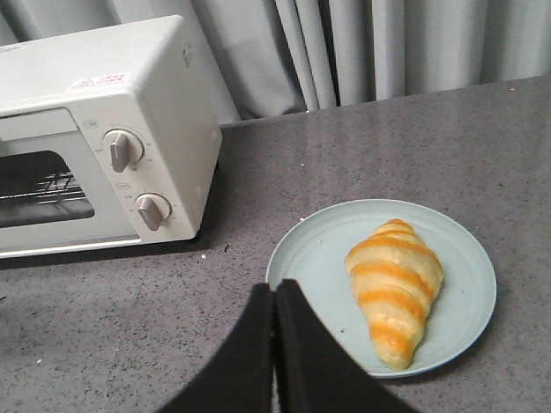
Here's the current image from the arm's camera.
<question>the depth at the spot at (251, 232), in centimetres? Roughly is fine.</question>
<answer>50</answer>
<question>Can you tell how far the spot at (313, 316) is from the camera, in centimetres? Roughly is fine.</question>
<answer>9</answer>
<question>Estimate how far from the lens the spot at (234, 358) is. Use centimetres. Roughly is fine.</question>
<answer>8</answer>
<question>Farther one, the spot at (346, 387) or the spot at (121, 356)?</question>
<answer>spot at (121, 356)</answer>
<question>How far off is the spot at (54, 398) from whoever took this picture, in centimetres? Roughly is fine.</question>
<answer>39</answer>
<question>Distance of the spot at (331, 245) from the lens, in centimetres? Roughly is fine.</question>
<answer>46</answer>
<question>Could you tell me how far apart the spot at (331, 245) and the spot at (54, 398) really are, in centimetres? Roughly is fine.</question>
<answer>29</answer>
